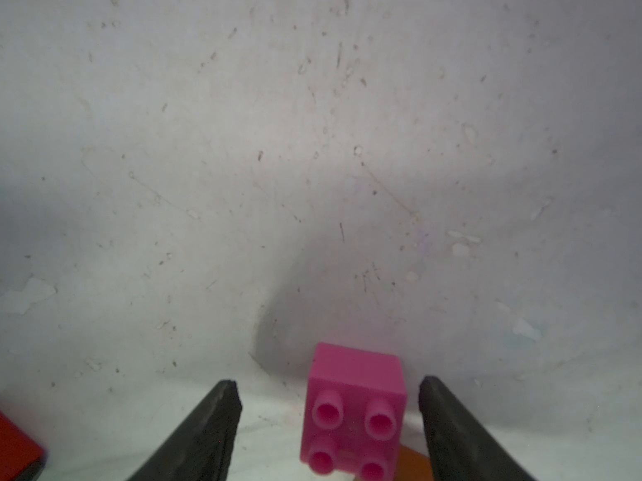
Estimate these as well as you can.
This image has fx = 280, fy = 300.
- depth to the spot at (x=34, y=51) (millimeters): 105
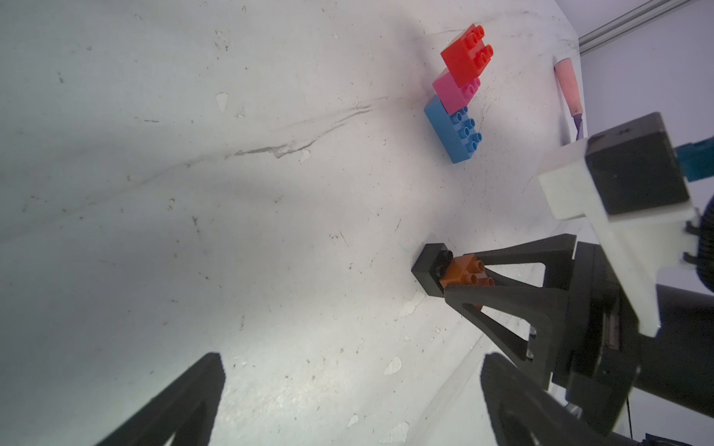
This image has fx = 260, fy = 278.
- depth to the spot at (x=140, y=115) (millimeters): 128
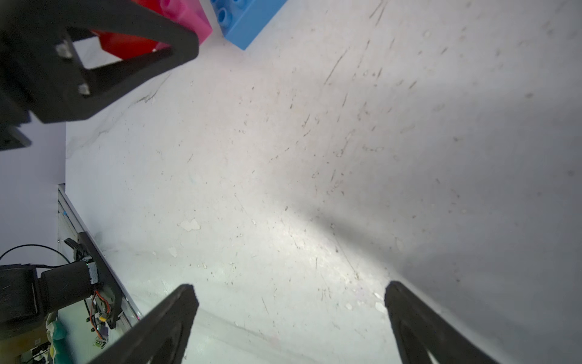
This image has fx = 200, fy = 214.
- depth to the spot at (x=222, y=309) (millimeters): 190
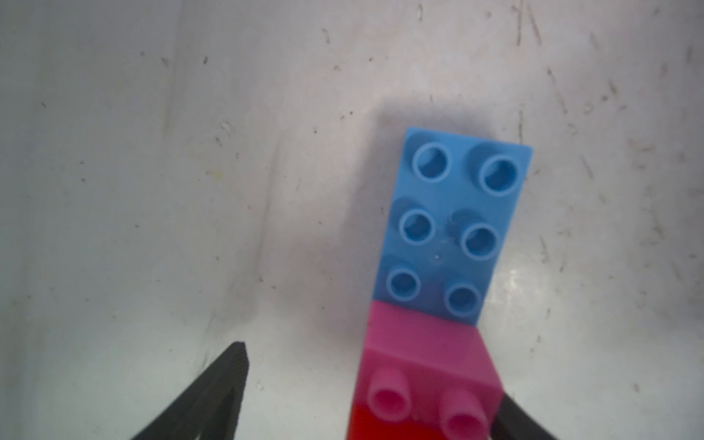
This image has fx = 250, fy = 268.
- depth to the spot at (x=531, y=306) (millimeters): 86
